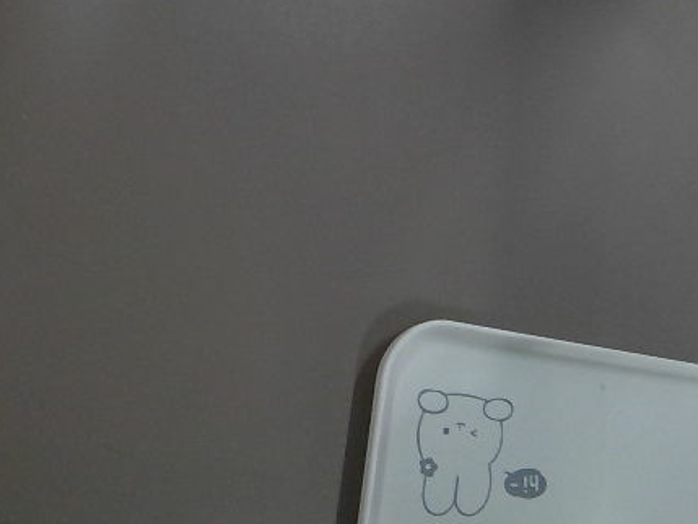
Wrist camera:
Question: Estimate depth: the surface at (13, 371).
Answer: 31 centimeters

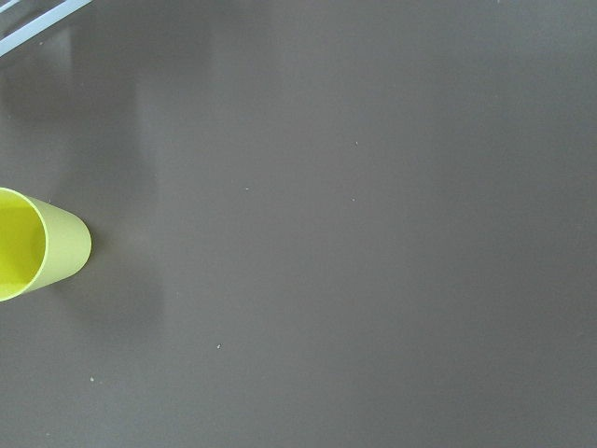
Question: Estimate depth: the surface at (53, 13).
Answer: 37 centimeters

